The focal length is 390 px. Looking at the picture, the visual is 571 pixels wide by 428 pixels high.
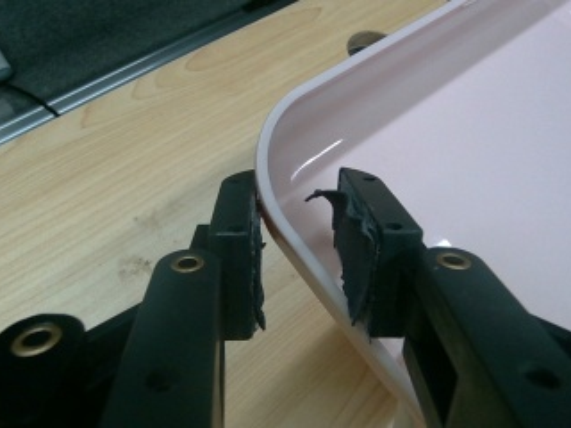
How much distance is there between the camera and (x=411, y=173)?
17.6 centimetres

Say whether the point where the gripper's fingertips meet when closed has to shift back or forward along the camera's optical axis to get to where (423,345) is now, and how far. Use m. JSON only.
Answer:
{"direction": "back", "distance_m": 0.028}

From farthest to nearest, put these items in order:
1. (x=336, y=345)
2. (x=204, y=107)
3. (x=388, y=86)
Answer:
1. (x=204, y=107)
2. (x=336, y=345)
3. (x=388, y=86)

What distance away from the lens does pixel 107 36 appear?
1192 mm

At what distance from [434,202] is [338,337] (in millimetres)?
94

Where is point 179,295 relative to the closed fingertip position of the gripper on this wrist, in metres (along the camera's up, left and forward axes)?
(-0.019, 0.020, -0.041)

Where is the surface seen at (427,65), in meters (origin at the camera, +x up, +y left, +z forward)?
(0.068, -0.065, 0.179)

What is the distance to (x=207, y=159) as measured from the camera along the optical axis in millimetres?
262

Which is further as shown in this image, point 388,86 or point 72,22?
point 72,22

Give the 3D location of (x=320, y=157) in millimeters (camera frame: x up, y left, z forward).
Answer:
(24, -15, 164)

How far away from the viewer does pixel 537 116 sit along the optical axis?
20.2cm

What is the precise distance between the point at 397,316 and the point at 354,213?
0.027 meters

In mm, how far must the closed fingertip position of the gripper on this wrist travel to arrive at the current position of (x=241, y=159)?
164

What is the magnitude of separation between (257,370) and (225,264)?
0.142 m

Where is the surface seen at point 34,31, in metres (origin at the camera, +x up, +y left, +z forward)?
(0.566, 0.775, 1.163)

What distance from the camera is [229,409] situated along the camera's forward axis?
0.640ft

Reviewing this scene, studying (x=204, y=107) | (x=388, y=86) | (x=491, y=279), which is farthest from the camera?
(x=204, y=107)

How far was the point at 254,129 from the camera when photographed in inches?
10.95

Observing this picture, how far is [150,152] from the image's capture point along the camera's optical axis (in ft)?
0.848

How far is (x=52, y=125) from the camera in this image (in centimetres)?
25.8

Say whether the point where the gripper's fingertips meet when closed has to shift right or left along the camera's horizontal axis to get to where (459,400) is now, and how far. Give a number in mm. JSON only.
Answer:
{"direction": "right", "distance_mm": 26}

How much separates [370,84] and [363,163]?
0.109 ft

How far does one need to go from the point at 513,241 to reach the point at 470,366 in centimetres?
14.4

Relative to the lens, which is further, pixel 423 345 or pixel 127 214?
pixel 127 214

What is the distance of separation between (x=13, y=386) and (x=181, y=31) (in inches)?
54.28

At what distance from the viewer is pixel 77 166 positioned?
0.247 m

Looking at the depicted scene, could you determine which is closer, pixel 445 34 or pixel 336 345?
pixel 445 34
